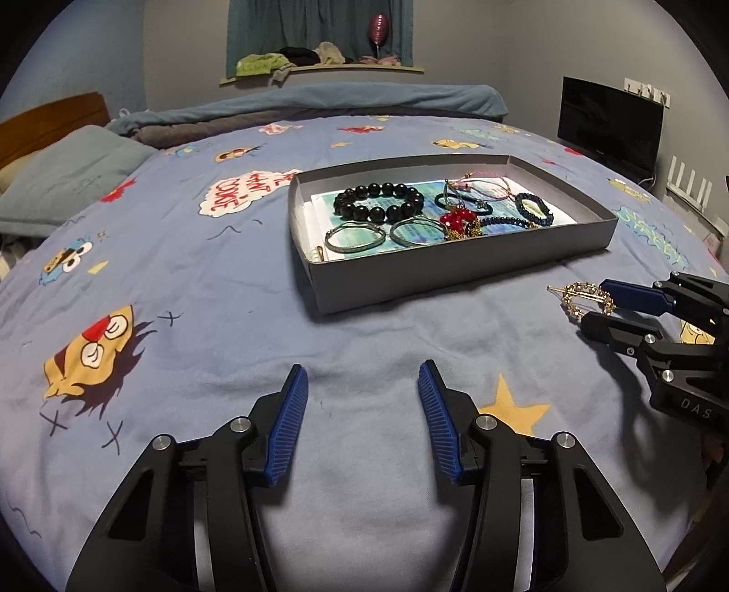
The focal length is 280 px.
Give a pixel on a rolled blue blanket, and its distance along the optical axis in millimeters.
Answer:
[341,98], 911 millimeters

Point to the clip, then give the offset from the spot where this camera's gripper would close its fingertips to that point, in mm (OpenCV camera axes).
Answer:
(578, 291), offset (148, -41, 22)

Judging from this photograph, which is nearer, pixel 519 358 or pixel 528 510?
pixel 528 510

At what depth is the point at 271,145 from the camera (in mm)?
547

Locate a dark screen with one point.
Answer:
(610, 123)

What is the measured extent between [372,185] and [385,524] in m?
0.291

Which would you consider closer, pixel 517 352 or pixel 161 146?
pixel 517 352

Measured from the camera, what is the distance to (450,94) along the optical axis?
3.095 ft

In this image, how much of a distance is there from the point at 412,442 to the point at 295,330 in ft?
0.283

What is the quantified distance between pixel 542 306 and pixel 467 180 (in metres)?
0.231

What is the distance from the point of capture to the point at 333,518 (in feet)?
0.252

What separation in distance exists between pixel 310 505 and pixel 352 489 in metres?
0.017

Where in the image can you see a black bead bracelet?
[378, 202]

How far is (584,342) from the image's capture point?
0.420 feet

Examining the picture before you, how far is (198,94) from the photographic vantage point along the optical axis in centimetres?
142.1

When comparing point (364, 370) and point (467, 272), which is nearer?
point (364, 370)

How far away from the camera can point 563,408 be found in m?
0.105

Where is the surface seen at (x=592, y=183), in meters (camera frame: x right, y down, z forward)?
(0.452, -0.233, 0.382)

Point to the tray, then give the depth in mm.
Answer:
[455,273], 165 mm

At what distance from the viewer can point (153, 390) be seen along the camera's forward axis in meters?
0.111

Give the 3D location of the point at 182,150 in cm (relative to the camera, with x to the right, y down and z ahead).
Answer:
(-53.8, -44.6, 61.4)

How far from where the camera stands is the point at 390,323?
153 mm
